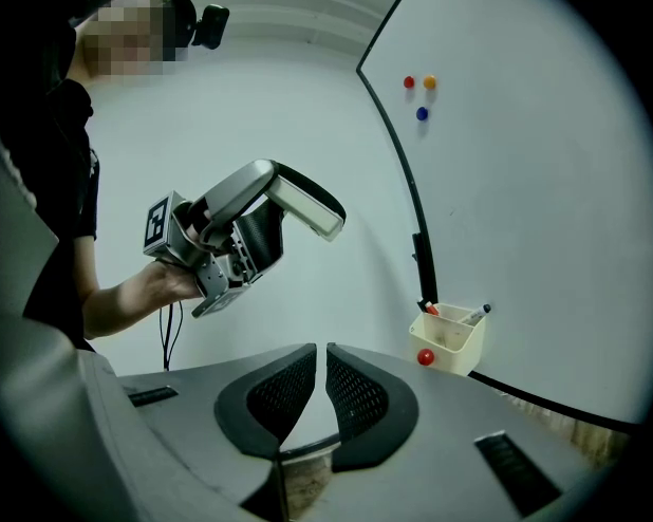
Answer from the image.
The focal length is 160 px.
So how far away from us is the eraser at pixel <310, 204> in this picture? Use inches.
around 5.5 in

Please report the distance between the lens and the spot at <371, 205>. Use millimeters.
around 855 mm

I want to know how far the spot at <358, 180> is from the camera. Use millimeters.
around 840 mm

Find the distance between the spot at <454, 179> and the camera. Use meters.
around 0.225 m

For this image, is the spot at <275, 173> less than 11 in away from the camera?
yes

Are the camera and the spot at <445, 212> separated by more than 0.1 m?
yes

